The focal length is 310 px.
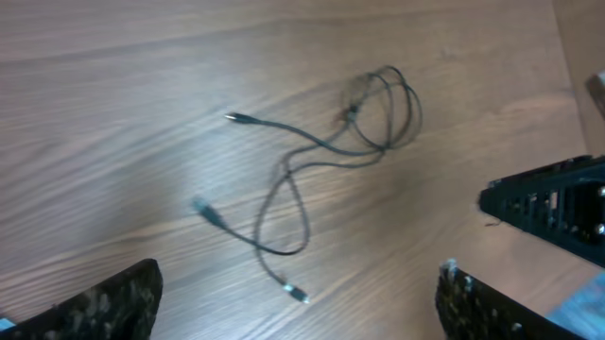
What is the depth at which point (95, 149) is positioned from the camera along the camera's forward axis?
34.4cm

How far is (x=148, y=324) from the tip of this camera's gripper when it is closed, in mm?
46

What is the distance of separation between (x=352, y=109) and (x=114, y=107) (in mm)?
316

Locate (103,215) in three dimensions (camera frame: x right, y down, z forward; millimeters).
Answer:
(-226, 51, 344)

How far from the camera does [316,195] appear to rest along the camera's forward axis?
0.442m

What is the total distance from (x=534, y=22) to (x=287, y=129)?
0.621 meters

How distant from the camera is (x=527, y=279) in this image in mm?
605

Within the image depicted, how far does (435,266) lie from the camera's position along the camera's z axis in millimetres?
518

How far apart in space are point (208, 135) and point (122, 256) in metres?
0.172

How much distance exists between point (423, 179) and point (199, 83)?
0.378 metres

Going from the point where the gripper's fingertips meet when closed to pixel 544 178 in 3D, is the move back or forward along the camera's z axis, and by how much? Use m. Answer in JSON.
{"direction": "forward", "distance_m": 0.093}

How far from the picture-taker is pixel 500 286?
57.6cm

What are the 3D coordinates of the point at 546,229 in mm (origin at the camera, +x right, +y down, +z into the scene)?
(151, 36, 188)

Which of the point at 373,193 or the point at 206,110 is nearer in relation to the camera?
the point at 206,110

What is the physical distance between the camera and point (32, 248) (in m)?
0.319

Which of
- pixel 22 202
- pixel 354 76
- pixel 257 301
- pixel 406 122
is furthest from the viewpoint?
pixel 406 122

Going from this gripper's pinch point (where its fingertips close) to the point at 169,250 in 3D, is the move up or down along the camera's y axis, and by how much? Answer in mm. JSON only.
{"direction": "down", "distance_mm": 63}

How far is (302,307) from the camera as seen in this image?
427 mm

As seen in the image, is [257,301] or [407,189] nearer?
[257,301]

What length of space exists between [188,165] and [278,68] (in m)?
0.181

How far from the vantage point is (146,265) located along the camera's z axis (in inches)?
3.47

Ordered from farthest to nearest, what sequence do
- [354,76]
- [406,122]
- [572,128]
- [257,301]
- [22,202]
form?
[572,128]
[406,122]
[354,76]
[257,301]
[22,202]

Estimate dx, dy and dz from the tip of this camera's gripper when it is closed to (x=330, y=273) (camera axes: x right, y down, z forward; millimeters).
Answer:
(40, 116, 350)

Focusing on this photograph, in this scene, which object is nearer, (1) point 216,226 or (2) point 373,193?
(1) point 216,226

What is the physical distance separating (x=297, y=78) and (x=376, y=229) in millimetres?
258

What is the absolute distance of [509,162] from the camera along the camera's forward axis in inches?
23.61

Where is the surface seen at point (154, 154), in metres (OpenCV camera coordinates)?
(-0.179, -0.019, 0.367)
